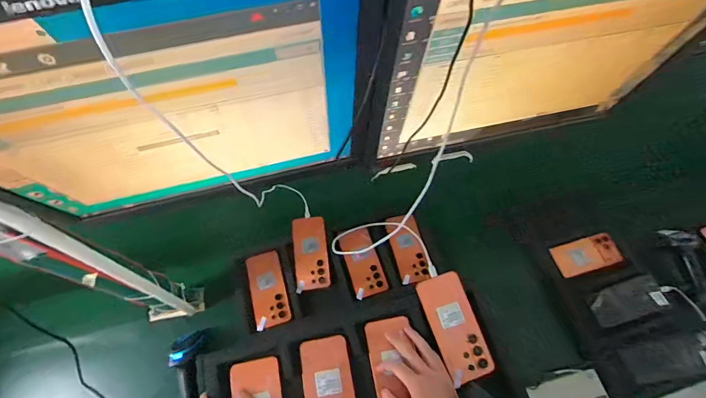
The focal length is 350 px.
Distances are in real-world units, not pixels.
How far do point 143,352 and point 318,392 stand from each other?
1.465 feet

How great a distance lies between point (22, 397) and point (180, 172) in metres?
1.080

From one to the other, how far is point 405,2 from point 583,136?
696 millimetres

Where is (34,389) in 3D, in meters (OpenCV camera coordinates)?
(-0.933, 0.556, 1.015)

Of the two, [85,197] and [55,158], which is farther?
[85,197]

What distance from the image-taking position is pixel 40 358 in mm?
1026

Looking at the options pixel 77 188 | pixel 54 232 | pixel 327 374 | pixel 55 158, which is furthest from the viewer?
pixel 327 374

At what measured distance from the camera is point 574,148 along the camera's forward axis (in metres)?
0.792

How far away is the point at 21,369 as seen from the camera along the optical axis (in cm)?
99.2

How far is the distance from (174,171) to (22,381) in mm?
1053

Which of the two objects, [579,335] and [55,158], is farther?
[579,335]

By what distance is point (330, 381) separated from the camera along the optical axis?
556mm

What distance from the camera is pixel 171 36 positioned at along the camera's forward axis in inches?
8.17

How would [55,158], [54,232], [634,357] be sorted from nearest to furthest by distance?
[55,158] → [54,232] → [634,357]

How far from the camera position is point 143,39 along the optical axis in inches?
7.83

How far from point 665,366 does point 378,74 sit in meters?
0.811

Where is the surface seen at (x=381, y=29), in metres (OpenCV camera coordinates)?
(0.022, -0.129, 0.266)

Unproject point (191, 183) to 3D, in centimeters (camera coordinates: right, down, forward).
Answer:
(-22.3, -2.2, 48.0)

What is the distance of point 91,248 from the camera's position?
0.497 m

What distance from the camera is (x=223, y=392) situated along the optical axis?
55.1 centimetres

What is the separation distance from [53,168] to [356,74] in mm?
303

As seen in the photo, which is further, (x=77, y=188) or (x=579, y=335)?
(x=579, y=335)

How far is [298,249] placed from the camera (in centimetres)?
83.3
